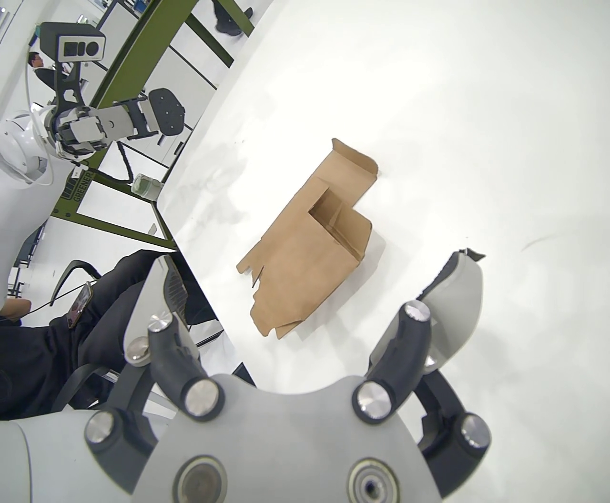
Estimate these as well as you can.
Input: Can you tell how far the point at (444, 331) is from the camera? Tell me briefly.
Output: Roughly 7.3 cm.
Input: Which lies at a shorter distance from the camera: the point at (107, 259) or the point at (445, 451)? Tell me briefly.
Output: The point at (445, 451).
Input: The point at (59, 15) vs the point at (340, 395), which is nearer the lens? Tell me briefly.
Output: The point at (340, 395) is in front.
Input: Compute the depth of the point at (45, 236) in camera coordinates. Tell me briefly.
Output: Roughly 343.5 cm.
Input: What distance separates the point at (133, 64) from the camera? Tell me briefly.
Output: 46.5 cm from the camera.
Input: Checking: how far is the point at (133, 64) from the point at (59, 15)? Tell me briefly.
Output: They're about 539.9 cm apart.
